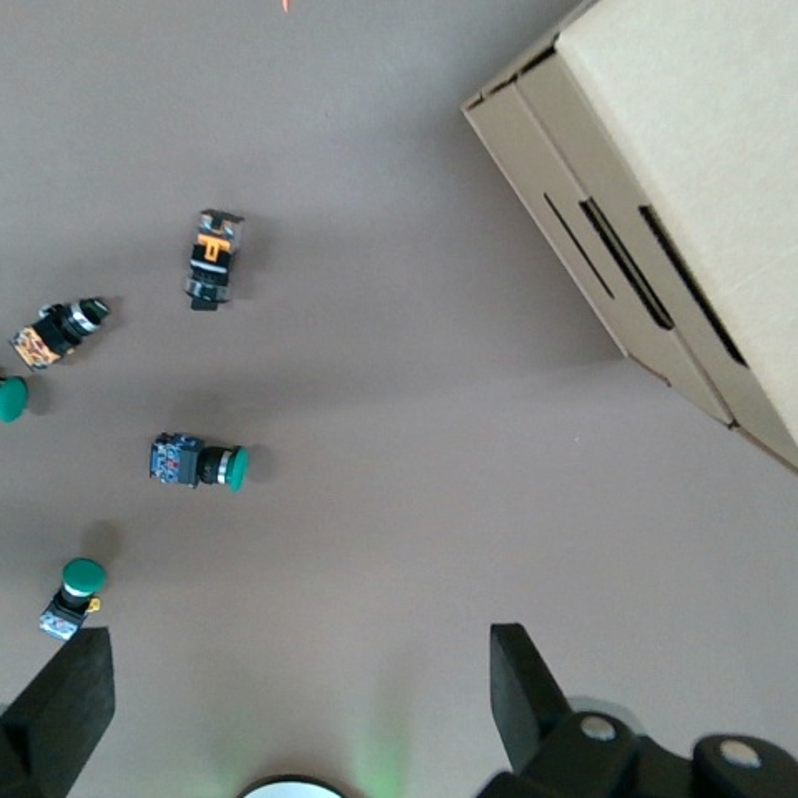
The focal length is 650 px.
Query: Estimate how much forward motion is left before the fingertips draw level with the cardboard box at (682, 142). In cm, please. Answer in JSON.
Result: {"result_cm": 9.9}
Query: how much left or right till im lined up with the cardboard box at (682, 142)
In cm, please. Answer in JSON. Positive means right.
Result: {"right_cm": 14.2}
